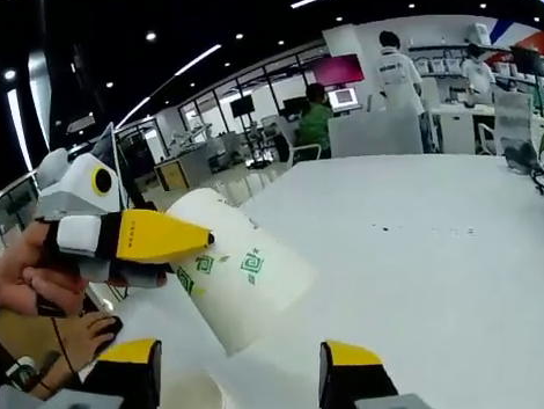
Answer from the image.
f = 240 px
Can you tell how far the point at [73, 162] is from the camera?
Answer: It's about 0.5 feet away.
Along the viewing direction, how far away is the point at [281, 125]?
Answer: It's 7.3 feet away.
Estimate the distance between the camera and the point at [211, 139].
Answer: Looks like 16.9 feet.
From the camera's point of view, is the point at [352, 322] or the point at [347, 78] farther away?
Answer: The point at [347, 78] sits farther back.
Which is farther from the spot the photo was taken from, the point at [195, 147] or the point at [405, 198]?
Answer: The point at [195, 147] is further.
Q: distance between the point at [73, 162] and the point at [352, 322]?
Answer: Around 1.3 feet.
